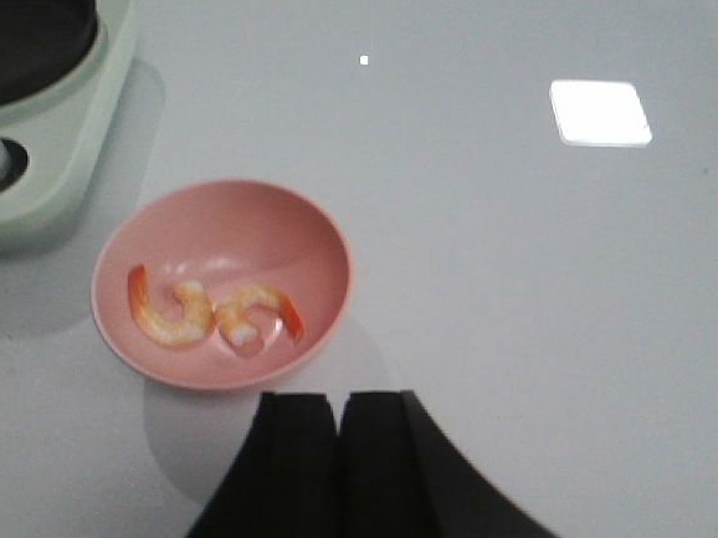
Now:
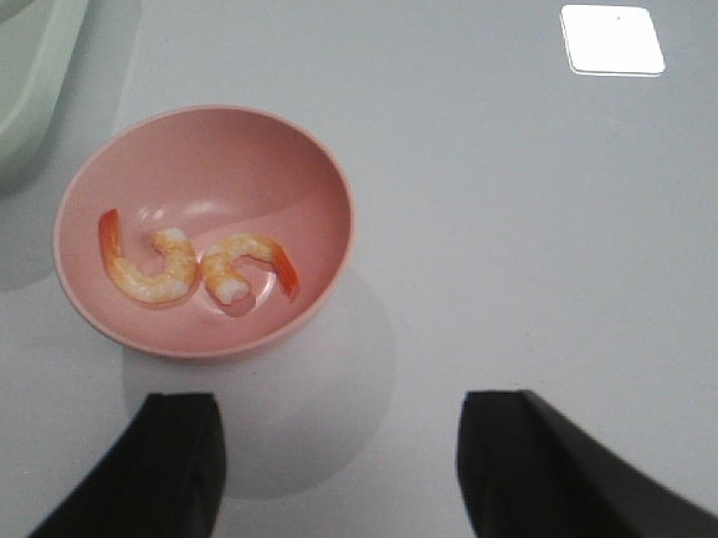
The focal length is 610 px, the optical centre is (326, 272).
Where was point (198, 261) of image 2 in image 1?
[213, 309]
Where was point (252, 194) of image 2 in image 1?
[262, 252]
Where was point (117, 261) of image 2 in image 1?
[143, 309]
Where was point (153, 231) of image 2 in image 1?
[175, 284]
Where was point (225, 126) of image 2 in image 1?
[239, 193]
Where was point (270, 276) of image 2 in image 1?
[277, 322]
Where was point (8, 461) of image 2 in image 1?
[40, 488]
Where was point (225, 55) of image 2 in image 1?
[238, 133]
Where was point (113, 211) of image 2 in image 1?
[141, 267]
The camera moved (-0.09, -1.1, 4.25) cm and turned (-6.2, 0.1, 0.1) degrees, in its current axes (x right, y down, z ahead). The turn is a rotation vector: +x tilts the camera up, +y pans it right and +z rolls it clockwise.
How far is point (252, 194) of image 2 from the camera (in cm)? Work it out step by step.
In image 1: (262, 252)
Lens distortion: small
With the camera's turn undone = (262, 252) rotated by (6.2, -0.1, -0.1) degrees = (260, 186)
Disparity in x = 260 - 252 = 8 px, too small to triangulate
Depth by eye ≈ 33.3 cm
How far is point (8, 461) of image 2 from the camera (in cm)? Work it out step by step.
In image 1: (40, 488)
Lens distortion: small
With the camera's turn undone = (40, 488) rotated by (6.2, -0.1, -0.1) degrees = (48, 417)
Disparity in y = 417 - 461 = -44 px
Pixels from centre = 417 - 272 = 145 px
Depth = (focal length · move down - pixels from centre · move ahead) / disparity = (610 · (-1.1) - 145 · 4.25) / (-44) = (-671 - 616.25) / (-44) = -1287.25 / (-44) = 29.3 cm
